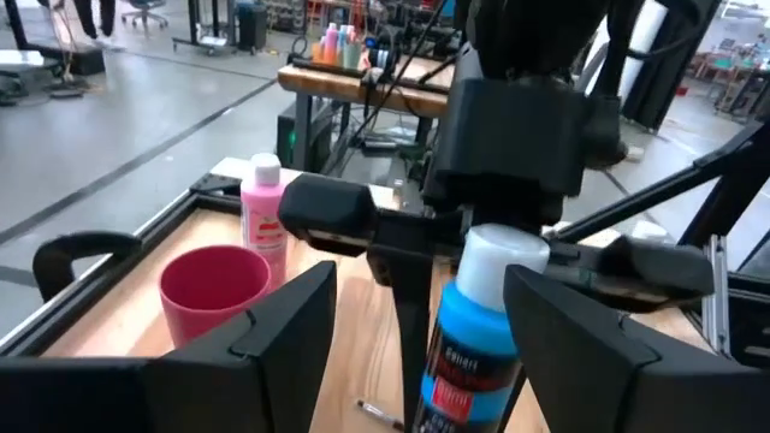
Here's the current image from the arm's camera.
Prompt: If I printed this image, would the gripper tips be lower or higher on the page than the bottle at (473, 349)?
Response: higher

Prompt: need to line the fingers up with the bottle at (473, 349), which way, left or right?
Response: right

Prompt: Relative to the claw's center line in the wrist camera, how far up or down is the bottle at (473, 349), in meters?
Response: down 0.031

